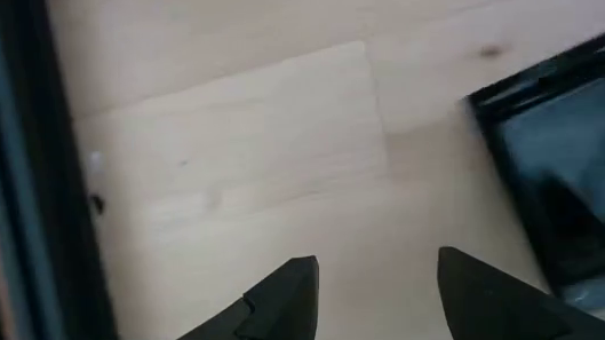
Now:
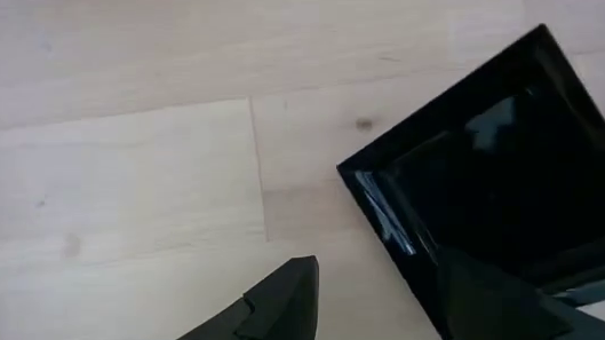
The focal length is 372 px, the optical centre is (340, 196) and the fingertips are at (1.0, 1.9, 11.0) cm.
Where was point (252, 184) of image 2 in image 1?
[373, 128]
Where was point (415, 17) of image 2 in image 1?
out of view
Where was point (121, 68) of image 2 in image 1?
[240, 26]
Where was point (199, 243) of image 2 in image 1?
[324, 190]
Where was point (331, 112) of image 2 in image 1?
[452, 44]
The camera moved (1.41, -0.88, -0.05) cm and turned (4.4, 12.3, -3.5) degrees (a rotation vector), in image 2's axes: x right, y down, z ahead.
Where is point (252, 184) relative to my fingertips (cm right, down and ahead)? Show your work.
In image 1: (373, 128)
Lens distortion: small
With the camera's turn undone = (373, 128) rotated by (-4.4, -12.3, 3.5) degrees = (296, 157)
Parallax in x = 296 - 252 = 44 px
Pixels from centre = 296 - 340 = -44 px
Depth = (focal length × move right - pixels from centre × move ahead) / parallax = (372 × 1.41 - (-44) × (-0.05)) / 44 = (524.52 - 2.2) / 44 = 522.32 / 44 = 11.9 cm
Right of the camera = (x - centre x) × depth / focal length = (252 - 340) × 11.9 / 372 = -2.8 cm
Down from the camera = (y - centre y) × depth / focal length = (184 - 196) × 11.9 / 372 = -0.4 cm
From the fingertips = (right, down, depth) - fingertips = (-2.8, -0.4, 11.9) - (1.0, 1.9, 11.0) = (-3.8, -2.3, 0.9) cm
Would the fingertips close on that exact spot? no
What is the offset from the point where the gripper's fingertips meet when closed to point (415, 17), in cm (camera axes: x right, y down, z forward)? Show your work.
In image 1: out of view, so can't triangulate
Depth ≈ 12.0 cm
Right of the camera = (x - centre x) × depth / focal length = (415 - 340) × 12.0 / 372 = 2.4 cm
Down from the camera = (y - centre y) × depth / focal length = (17 - 196) × 12.0 / 372 = -5.8 cm
From the fingertips = (right, down, depth) - fingertips = (2.4, -5.8, 12.0) - (1.0, 1.9, 11.0) = (1.4, -7.7, 1.0) cm
Would the fingertips close on that exact spot? no
